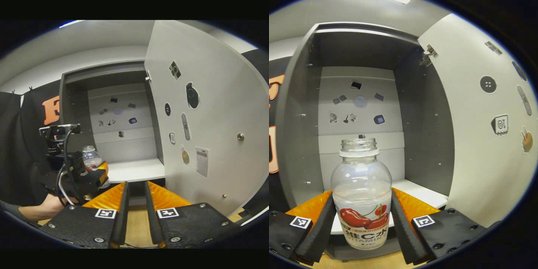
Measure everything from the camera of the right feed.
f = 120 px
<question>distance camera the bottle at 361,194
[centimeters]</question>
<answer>8.8 cm</answer>
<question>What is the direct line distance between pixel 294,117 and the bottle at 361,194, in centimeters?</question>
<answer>19.1 cm</answer>
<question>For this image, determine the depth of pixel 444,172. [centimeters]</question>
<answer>33.2 cm</answer>
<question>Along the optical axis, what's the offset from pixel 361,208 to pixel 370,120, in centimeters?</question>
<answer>39.1 cm</answer>
